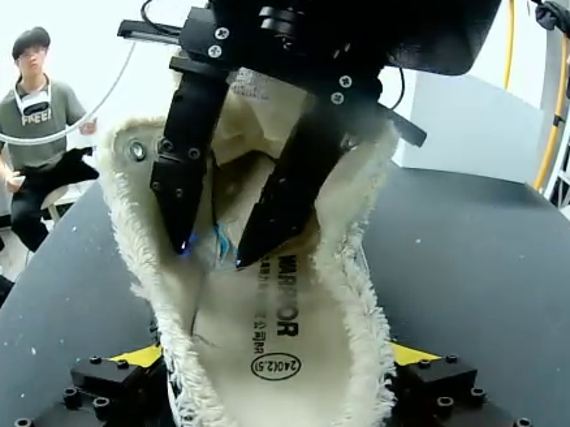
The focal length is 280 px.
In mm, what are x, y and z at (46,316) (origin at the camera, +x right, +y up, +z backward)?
(-145, -57, -110)

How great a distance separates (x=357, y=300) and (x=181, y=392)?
0.07 m

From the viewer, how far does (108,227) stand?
0.19m

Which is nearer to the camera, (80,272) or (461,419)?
(461,419)

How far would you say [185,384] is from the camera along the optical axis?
65mm

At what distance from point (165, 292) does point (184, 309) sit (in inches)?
0.63

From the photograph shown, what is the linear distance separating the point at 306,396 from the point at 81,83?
1854mm

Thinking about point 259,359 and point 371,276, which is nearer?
point 259,359

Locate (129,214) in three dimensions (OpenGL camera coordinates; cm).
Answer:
(-5.9, 0.1, -9.4)

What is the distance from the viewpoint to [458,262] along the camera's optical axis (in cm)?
16.9

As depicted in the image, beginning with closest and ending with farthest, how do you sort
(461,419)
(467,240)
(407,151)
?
(461,419)
(467,240)
(407,151)

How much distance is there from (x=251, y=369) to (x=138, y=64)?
5.377ft

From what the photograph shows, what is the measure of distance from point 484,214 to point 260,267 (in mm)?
248

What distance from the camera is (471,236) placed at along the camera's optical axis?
0.20m

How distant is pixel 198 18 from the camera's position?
3.05 inches

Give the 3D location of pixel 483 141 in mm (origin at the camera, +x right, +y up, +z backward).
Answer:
(277, 111, -304)

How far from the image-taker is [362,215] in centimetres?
10.3

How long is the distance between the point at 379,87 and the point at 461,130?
286mm

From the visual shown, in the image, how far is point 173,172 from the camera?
110 millimetres

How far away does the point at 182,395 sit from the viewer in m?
0.06

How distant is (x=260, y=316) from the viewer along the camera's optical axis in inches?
4.36

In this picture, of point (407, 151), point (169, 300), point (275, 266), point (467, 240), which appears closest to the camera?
point (169, 300)

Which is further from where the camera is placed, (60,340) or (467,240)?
(467,240)
